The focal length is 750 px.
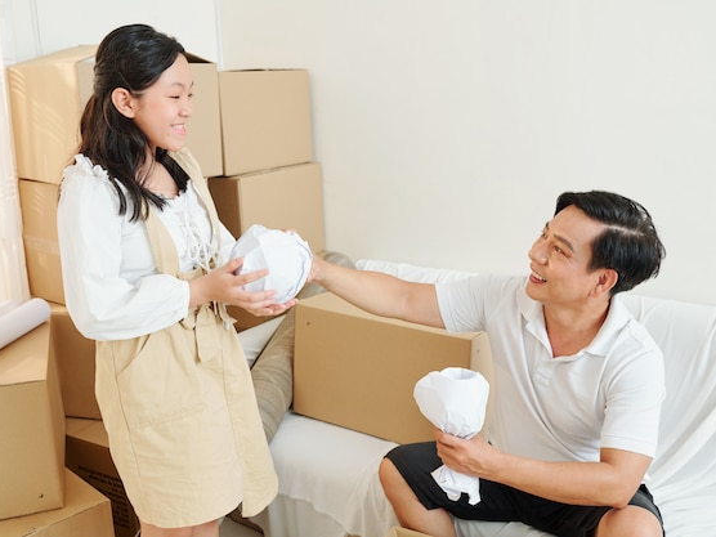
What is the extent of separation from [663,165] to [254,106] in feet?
4.38

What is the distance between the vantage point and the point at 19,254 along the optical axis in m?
2.22

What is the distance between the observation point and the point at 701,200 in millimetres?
2061

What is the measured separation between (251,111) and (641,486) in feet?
5.60

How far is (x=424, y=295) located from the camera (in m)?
1.79

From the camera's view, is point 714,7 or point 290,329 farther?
point 290,329

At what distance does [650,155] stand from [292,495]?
139cm

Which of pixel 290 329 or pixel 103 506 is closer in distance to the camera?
pixel 103 506

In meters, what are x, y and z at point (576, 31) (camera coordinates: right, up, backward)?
(0.64, 0.69, -2.17)

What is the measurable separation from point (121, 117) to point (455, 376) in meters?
0.82

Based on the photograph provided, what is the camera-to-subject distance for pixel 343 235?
2.89 metres

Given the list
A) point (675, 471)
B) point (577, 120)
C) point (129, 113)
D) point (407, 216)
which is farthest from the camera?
point (407, 216)

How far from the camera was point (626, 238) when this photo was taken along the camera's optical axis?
1.44m

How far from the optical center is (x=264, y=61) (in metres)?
2.92

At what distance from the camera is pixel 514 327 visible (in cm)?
163

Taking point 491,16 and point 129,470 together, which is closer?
point 129,470

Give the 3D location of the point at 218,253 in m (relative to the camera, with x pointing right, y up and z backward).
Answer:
(-0.29, 0.03, -1.56)

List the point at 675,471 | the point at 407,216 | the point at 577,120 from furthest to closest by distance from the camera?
1. the point at 407,216
2. the point at 577,120
3. the point at 675,471

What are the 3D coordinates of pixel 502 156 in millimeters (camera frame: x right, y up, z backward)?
(465, 360, -2395)

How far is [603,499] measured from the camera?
1.38 m

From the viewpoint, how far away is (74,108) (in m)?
2.00

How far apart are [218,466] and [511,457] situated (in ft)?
1.90

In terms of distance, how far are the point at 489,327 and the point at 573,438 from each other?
300mm
